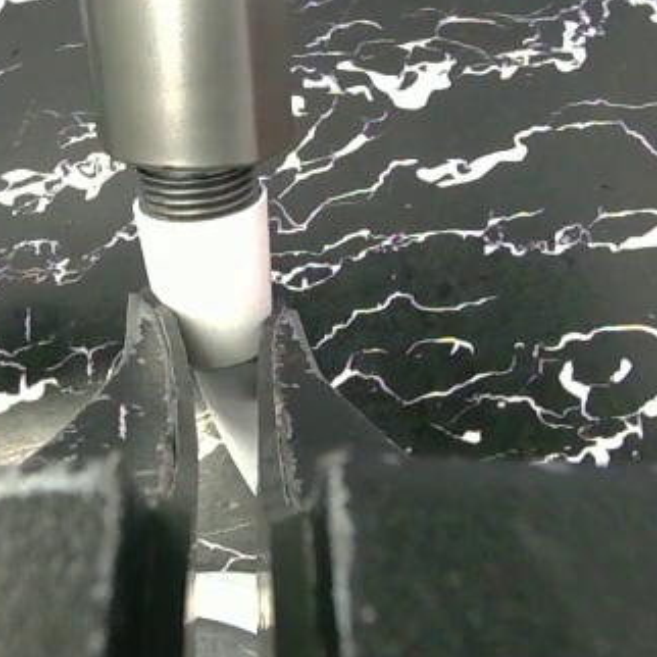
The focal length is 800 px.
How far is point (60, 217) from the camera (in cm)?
39.3
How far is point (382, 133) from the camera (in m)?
0.391
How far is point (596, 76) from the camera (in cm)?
39.0
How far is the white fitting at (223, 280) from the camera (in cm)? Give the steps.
Actual span ≈ 2.0 cm
Endpoints: (152, 289), (269, 275)
Span in the image = sqrt((269 - 152)^2 + (289 - 275)^2) = 118 px
Depth = focal length * actual span / span in the image = 800 * 2.0 / 118 = 13.6 cm
